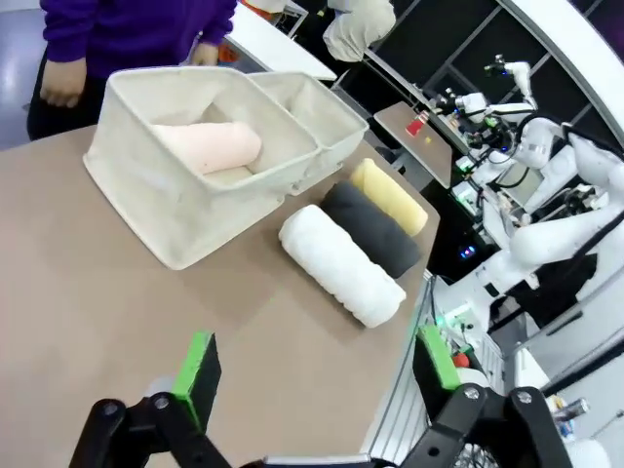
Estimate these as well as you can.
**Question:** What is the depth value of the spot at (504,235)?
[A] 138 centimetres [B] 493 centimetres [C] 211 centimetres [D] 323 centimetres
**Answer:** [C]

**Question:** What's the depth to the spot at (43,237)?
[A] 68 centimetres [B] 31 centimetres [C] 15 centimetres [D] 7 centimetres
**Answer:** [B]

**Question:** Give me the range from the camera to the spot at (78,297).
[A] 31 centimetres [B] 62 centimetres
**Answer:** [A]

**Question:** Does the spot at (135,370) or the spot at (558,70) sit farther from the camera?
[A] the spot at (135,370) [B] the spot at (558,70)
**Answer:** [B]

**Question:** If you measured straight from the spot at (135,370) to the spot at (78,297) with a ruler, what would you get?
[A] 10 centimetres [B] 18 centimetres [C] 5 centimetres [D] 35 centimetres
**Answer:** [A]

**Question:** Does the spot at (29,253) or the spot at (540,213) sit farther from the camera?
[A] the spot at (29,253) [B] the spot at (540,213)
**Answer:** [B]

